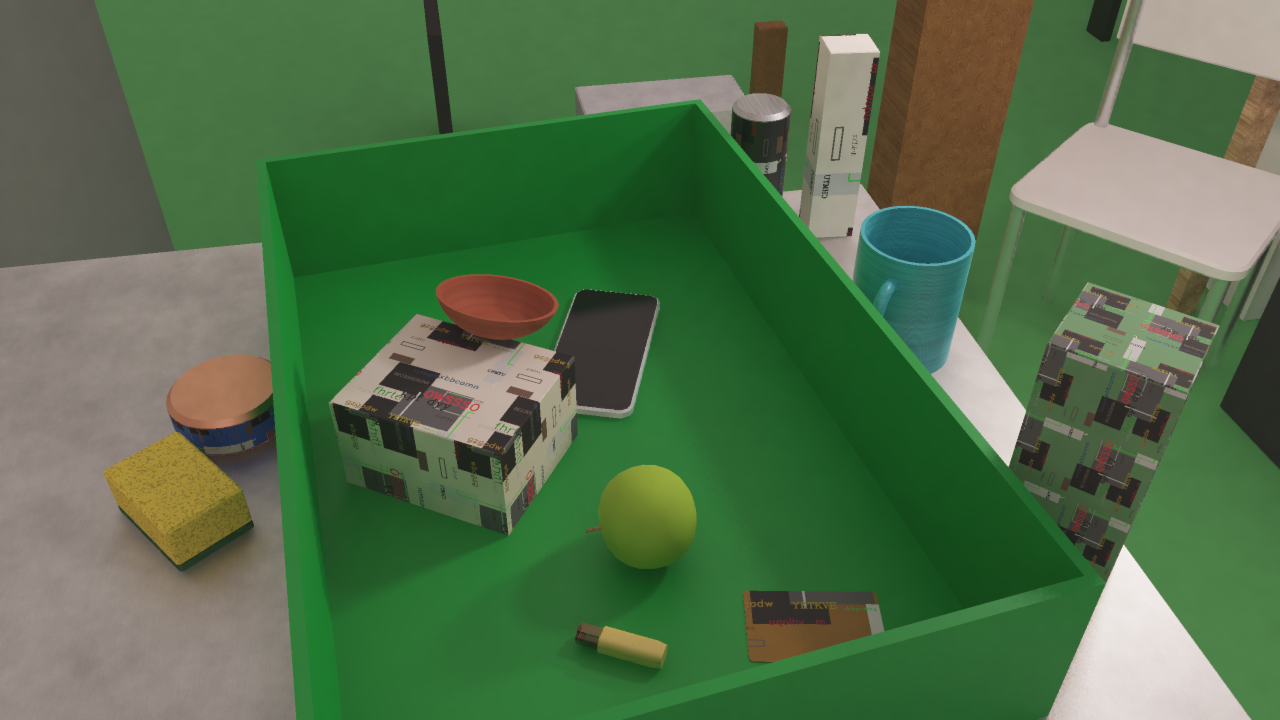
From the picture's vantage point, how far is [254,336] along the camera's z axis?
2.930ft

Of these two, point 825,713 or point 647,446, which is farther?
point 647,446

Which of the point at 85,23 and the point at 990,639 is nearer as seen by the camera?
the point at 990,639

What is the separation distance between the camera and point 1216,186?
2.041 m

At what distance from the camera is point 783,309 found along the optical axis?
865 millimetres

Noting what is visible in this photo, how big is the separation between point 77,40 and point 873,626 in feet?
5.875

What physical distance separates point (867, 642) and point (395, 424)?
0.340 metres

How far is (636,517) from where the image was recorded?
653 millimetres

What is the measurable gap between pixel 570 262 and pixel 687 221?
0.134 metres

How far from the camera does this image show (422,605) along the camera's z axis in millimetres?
670

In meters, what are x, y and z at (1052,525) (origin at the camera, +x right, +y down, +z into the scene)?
(0.224, 0.090, 0.569)

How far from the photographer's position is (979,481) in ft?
2.044

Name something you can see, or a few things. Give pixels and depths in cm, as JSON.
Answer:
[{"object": "can", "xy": [224, 404], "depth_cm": 77.2}, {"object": "phone", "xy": [608, 348], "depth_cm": 86.4}]

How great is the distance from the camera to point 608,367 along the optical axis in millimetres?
845

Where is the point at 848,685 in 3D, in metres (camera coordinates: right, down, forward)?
(0.103, 0.161, 0.520)

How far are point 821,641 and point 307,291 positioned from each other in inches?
21.84

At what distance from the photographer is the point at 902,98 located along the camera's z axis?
2177mm

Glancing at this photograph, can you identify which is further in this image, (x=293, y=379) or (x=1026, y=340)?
(x=1026, y=340)
